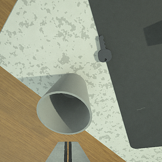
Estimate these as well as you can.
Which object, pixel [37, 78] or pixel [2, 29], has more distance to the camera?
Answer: As for pixel [37, 78] and pixel [2, 29], the farther away is pixel [37, 78].
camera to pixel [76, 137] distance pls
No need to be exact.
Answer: The camera sees pixel [76, 137] at a depth of 150 cm.
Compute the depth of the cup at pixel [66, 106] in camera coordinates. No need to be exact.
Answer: The z-distance from the camera to the cup at pixel [66, 106] is 25 cm.
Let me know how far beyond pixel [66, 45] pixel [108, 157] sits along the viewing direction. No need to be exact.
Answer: Pixel [108, 157] sits deeper in the scene than pixel [66, 45], by 140 cm.
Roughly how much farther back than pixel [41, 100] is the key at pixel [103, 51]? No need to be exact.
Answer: The depth of the key at pixel [103, 51] exceeds that of pixel [41, 100] by 4 cm.
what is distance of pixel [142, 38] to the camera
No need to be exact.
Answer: Pixel [142, 38] has a depth from the camera of 21 cm.
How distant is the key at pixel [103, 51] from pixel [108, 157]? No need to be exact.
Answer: The segment joining pixel [108, 157] and the key at pixel [103, 51] has a length of 172 cm.
